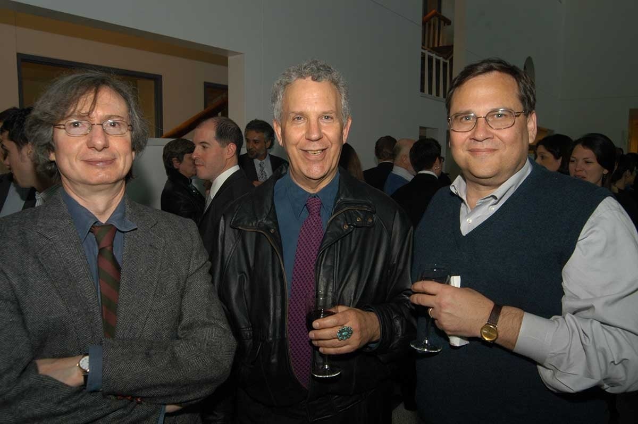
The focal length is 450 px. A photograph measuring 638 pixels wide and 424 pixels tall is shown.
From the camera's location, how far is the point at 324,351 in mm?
1570

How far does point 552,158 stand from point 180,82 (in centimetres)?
712

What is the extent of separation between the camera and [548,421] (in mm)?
1530

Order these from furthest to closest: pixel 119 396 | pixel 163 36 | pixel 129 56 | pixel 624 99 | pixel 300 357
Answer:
1. pixel 624 99
2. pixel 129 56
3. pixel 163 36
4. pixel 300 357
5. pixel 119 396

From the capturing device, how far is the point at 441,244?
5.84 ft

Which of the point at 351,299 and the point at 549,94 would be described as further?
the point at 549,94

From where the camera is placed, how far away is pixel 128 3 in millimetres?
4191

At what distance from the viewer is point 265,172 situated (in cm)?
559

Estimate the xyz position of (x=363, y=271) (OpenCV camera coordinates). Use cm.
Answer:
(18, 24, 182)

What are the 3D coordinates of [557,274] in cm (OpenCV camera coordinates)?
(81, 21, 151)

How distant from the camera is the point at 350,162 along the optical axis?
177 inches

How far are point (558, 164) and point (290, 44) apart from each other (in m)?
3.84

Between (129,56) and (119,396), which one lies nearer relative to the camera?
(119,396)

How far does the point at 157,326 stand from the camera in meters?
1.52

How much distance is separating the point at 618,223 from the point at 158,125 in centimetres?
838

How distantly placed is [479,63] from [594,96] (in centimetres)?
1702

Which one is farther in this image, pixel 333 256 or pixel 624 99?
pixel 624 99

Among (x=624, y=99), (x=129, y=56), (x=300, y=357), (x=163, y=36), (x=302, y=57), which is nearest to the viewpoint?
(x=300, y=357)

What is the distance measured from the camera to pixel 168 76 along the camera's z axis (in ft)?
28.5

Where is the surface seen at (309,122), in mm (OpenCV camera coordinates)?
(-38, -369, 1829)

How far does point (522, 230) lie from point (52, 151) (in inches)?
66.4

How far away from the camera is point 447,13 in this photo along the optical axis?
15.0 meters

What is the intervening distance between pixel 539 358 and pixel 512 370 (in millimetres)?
147
